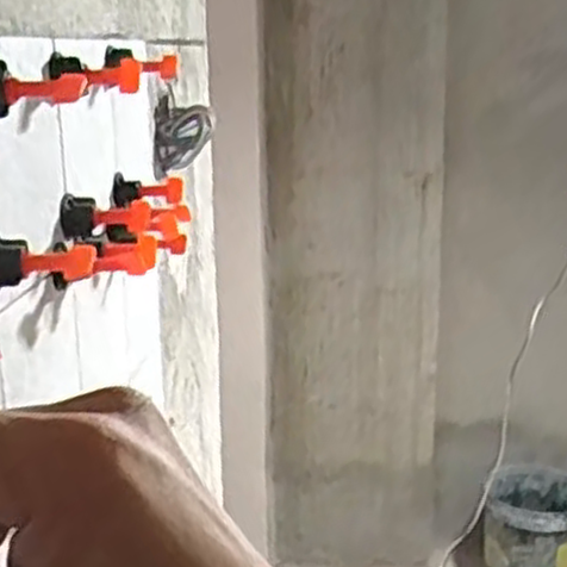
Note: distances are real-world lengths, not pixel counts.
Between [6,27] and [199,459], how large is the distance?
3.298ft

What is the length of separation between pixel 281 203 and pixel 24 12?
6.899 feet

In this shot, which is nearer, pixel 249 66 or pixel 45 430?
pixel 45 430

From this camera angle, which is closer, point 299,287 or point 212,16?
point 212,16

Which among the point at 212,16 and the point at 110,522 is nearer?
the point at 110,522

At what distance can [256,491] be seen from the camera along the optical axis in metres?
2.720

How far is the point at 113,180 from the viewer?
79.0 centimetres

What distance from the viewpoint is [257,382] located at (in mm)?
2702

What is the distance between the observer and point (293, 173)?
2.689 metres

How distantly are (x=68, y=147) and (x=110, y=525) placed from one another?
49.8cm

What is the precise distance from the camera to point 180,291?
1.268 m

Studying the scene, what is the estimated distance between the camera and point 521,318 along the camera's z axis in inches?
106.27

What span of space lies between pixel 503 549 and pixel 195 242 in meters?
1.811

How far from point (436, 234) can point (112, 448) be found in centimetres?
259.3

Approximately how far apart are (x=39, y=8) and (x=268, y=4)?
202.0 cm

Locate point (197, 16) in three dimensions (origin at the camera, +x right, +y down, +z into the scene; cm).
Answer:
(-12.6, -38.8, 136.5)

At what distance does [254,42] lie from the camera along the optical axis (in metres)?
2.273

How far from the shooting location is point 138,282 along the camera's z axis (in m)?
0.863

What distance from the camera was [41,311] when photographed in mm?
599

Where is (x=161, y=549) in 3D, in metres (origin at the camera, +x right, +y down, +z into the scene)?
(-0.028, 0.061, 0.209)

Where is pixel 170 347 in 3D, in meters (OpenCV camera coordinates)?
(-0.149, 0.085, 1.229)

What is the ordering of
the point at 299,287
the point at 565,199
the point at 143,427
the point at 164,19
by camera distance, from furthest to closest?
the point at 299,287 > the point at 565,199 > the point at 164,19 > the point at 143,427

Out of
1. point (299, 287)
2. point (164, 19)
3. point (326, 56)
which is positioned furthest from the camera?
point (299, 287)
